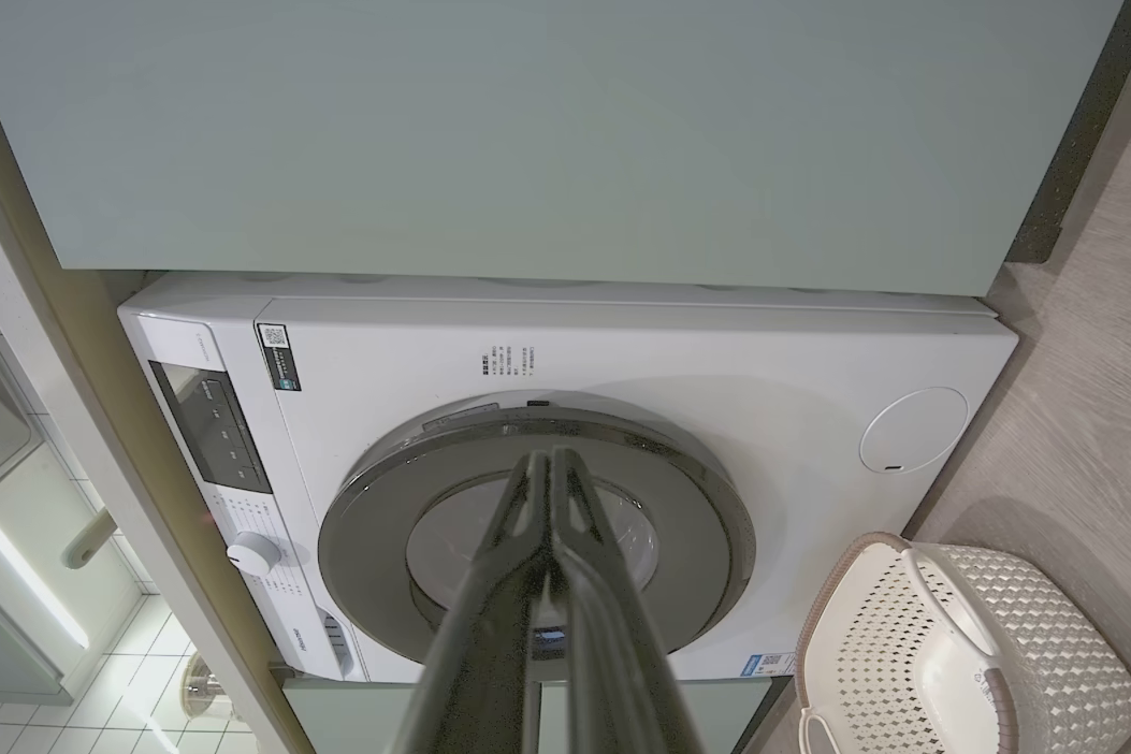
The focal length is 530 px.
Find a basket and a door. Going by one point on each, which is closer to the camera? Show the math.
Basket: pixel (1041, 639), depth ≈ 39.2 cm
Door: pixel (365, 552), depth ≈ 58.0 cm
Compare the depths: 39.2 < 58.0
Closer to the camera: basket
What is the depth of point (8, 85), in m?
0.34
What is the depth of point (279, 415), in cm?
51.1
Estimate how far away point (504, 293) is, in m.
0.47
